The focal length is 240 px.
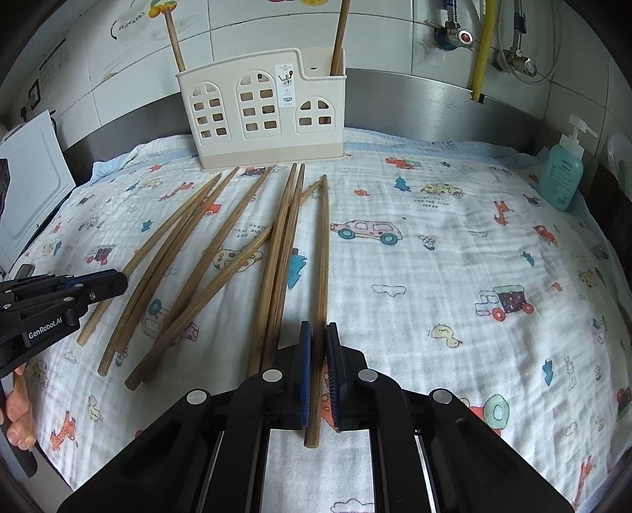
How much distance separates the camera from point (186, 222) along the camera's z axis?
0.673ft

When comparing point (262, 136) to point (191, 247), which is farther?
point (262, 136)

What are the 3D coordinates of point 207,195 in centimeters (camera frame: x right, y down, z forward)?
(-11.7, -8.0, 23.8)

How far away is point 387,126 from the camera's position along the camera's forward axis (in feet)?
1.11

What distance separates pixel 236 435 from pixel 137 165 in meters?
0.50

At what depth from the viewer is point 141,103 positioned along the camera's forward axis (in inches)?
12.10

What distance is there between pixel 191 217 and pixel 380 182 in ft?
0.64

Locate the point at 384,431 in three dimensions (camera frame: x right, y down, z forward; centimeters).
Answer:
(1.7, 4.1, 4.9)

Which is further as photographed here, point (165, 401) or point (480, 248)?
point (480, 248)

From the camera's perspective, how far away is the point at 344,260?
6.56 inches

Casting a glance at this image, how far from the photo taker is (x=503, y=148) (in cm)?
31.9

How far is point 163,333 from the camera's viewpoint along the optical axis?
0.414 feet

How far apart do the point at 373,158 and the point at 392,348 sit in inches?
9.50

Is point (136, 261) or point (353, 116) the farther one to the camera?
point (353, 116)

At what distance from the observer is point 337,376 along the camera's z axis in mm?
75

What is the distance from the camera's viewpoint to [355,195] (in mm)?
220

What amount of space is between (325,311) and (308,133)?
0.691 ft
